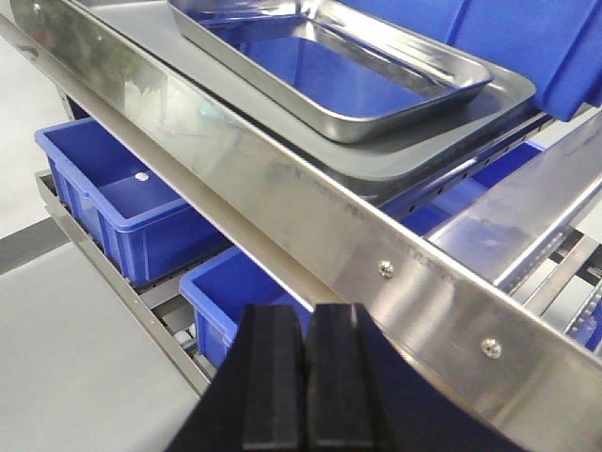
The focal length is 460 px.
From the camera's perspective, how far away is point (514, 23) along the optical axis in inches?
15.99

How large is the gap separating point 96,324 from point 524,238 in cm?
123.3

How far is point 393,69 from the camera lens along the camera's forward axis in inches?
17.81

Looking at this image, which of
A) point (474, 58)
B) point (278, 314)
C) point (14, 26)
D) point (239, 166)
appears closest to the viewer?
point (278, 314)

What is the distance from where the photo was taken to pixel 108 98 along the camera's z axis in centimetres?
40.5

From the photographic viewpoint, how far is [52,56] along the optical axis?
48.9 centimetres

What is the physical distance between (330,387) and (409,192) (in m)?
0.224

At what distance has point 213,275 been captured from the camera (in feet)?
2.374

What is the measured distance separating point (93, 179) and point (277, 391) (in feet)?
3.490

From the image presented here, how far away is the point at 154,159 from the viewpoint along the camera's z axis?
391 millimetres

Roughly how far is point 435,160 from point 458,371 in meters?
0.135

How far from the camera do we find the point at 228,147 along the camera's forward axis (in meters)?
0.309

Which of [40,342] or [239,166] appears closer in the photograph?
[239,166]

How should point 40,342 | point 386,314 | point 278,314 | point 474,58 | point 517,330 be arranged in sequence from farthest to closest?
1. point 40,342
2. point 474,58
3. point 386,314
4. point 517,330
5. point 278,314

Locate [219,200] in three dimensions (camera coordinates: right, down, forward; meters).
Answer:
(-0.058, -0.006, 0.338)

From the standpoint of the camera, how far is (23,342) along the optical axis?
1197mm

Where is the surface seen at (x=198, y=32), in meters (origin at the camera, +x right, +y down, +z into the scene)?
(-0.083, -0.146, 0.387)

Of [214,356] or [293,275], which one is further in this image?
[214,356]

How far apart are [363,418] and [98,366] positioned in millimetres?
1233

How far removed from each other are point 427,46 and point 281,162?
258mm

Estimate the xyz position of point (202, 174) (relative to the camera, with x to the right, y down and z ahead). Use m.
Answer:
(-0.070, -0.025, 0.338)

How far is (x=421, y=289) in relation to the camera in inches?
8.70

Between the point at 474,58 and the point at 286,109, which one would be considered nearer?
the point at 286,109
